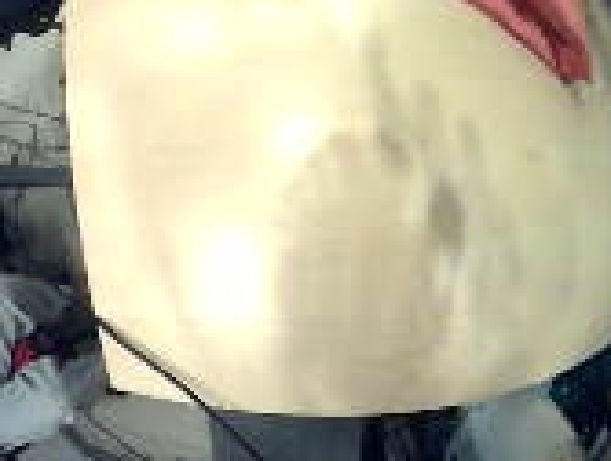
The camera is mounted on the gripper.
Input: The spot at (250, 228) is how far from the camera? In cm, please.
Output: The depth is 20.1 centimeters.
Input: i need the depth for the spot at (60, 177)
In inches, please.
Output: 31.4 inches, roughly.
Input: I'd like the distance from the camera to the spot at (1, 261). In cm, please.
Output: Roughly 95.0 centimeters from the viewpoint.
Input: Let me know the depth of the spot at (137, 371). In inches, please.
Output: The camera is 8.4 inches from the spot at (137, 371).
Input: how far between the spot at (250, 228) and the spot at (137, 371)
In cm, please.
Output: It comes to 18.6 centimeters.
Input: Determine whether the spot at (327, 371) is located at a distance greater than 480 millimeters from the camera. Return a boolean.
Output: false
